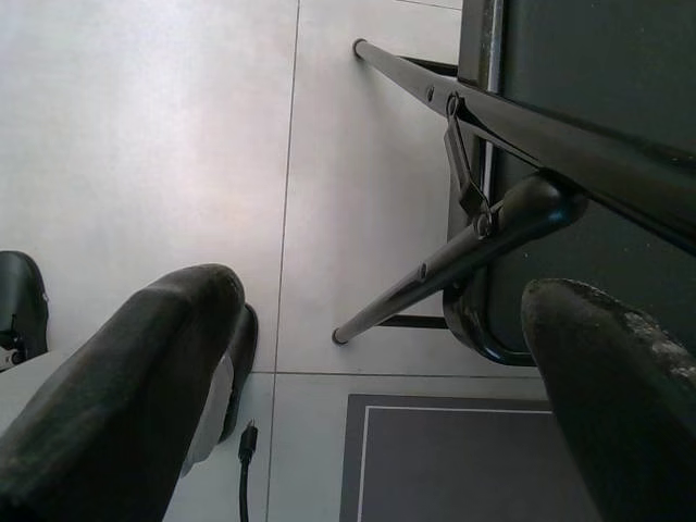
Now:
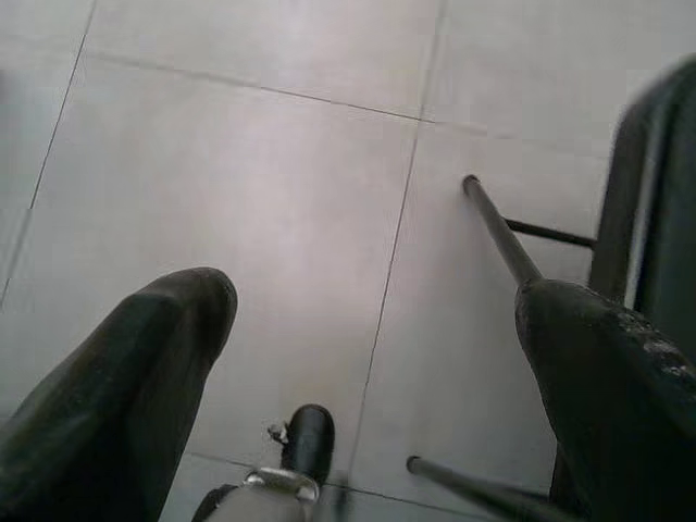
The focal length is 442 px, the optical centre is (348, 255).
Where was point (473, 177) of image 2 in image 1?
[363, 40]
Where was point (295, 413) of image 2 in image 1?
hidden
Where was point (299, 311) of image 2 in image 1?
[199, 202]
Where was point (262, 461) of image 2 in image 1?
hidden
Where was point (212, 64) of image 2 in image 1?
out of view
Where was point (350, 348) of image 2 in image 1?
[259, 233]
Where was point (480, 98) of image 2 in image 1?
out of view
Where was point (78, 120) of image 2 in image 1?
out of view
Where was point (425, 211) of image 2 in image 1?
[318, 82]
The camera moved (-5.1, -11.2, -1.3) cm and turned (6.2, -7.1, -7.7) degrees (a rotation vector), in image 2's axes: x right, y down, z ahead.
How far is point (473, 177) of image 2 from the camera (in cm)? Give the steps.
Same point in image 1: (363, 40)
Lens distortion: small
Corrected for the turn = (363, 40) rotated by (-6.2, 7.1, 7.7) degrees = (441, 101)
Shift in y = 101 − 177 = -76 px
Pixels from centre = 101 − 255 = -154 px
Depth = (focal length × move down − pixels from centre × move ahead) ÷ shift = (442 × (-11.2) − (-154) × (-1.3)) ÷ (-76) = (-4950.4 − 200.2) ÷ (-76) = -5150.6 ÷ (-76) = 67.8 cm
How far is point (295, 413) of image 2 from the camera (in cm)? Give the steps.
Same point in image 1: hidden, so can't triangulate
Depth ≈ 63.3 cm
